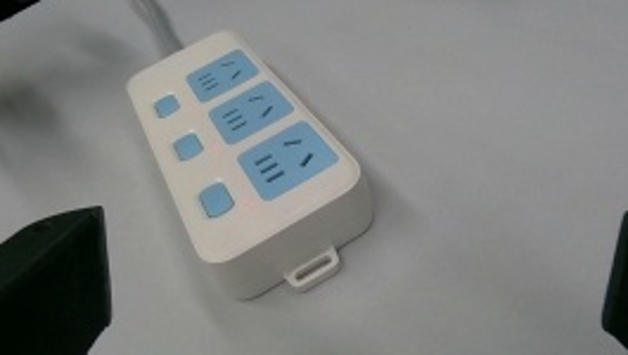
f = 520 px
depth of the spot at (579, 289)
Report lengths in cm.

about 17.1 cm

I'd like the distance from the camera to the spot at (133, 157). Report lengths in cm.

about 29.1 cm

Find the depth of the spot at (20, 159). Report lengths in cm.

about 32.4 cm

